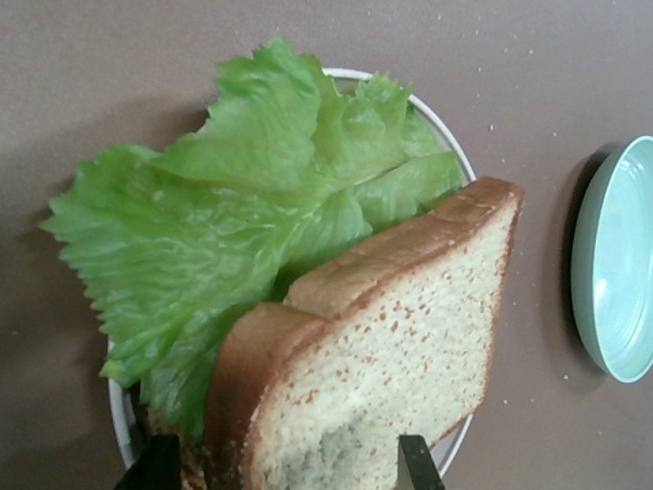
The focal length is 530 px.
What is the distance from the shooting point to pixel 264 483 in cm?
14.6

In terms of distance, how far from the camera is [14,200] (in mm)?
152

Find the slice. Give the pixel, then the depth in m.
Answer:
(400, 334), 0.170 m

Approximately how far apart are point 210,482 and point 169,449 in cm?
1.5

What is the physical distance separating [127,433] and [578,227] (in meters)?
0.348

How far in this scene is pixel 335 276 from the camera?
0.155 metres

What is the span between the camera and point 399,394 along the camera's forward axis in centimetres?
18.3

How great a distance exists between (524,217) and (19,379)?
0.993ft

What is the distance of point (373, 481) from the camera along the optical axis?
0.617 ft

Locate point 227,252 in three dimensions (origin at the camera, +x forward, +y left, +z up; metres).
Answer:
(0.151, 0.028, -0.002)

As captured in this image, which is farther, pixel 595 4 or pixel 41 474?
pixel 595 4

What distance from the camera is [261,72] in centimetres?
14.7

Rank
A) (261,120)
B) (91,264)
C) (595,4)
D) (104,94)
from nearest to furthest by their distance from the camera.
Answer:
1. (91,264)
2. (261,120)
3. (104,94)
4. (595,4)

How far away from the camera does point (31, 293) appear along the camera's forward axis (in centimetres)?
15.7

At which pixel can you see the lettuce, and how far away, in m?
(222,226), 0.150 m

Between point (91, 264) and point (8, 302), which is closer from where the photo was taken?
point (91, 264)

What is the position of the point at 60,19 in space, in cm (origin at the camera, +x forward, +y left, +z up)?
(15.9, 8.0, 6.8)

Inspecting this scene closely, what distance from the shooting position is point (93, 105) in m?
0.166

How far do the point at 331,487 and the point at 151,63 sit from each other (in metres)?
0.153
